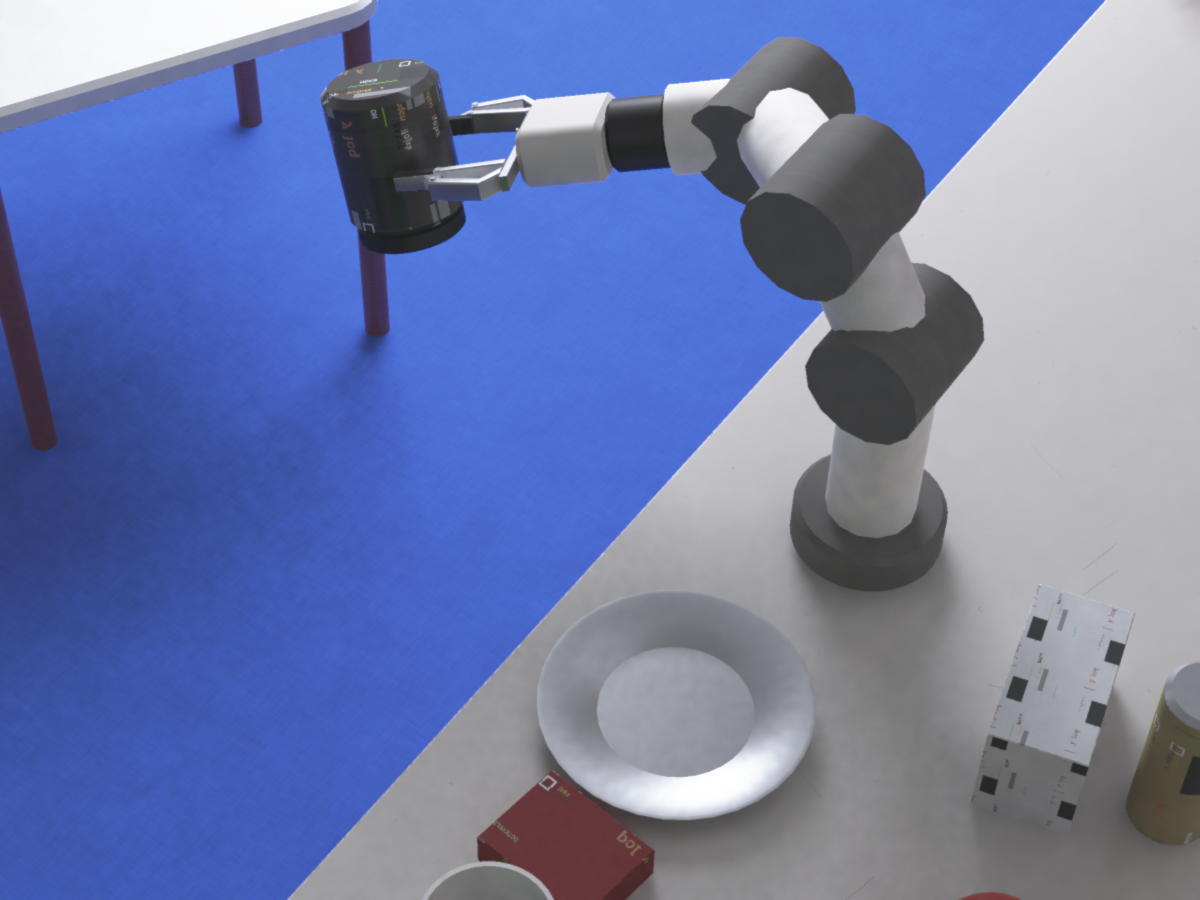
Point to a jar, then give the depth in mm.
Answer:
(389,140), 1680 mm

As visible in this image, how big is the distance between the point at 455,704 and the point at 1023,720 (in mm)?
923

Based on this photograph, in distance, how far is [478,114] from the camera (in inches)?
69.05

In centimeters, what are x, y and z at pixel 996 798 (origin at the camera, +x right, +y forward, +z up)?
(25.3, 153.7, -22.2)

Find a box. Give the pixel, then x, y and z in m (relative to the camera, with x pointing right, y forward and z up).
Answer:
(568,844), at (-0.019, 1.494, -0.244)

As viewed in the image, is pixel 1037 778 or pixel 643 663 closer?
pixel 1037 778

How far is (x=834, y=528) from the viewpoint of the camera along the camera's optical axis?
65.17 inches

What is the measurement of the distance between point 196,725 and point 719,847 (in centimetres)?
90.3

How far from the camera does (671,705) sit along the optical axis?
1.59 m

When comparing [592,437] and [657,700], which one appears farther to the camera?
[592,437]

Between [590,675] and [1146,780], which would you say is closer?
[1146,780]

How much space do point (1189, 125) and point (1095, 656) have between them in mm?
630

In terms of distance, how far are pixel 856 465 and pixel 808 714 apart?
16.8cm

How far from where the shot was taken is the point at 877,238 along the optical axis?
1.48 meters

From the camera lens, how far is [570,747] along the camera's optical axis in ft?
5.12

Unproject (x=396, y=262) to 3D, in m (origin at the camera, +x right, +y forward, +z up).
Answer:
(-0.229, 2.721, 0.211)

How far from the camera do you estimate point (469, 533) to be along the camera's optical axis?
2.46 m

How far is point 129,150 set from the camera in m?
2.83

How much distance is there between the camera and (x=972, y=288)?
1.86 m
